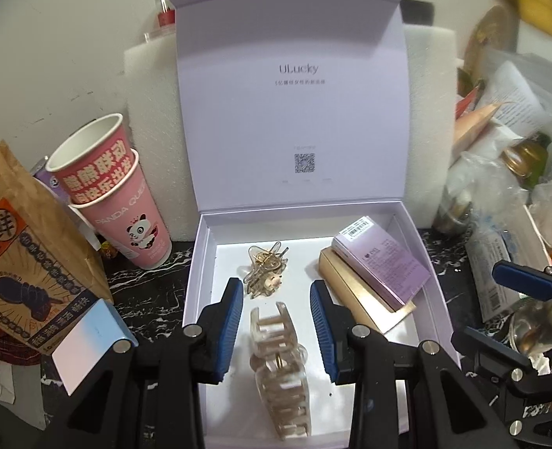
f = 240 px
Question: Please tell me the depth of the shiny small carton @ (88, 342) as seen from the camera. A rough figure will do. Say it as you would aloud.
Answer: seven inches

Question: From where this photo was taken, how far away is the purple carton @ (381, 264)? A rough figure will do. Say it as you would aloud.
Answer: eight inches

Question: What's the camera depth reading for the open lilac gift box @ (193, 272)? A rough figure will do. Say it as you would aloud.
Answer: eight inches

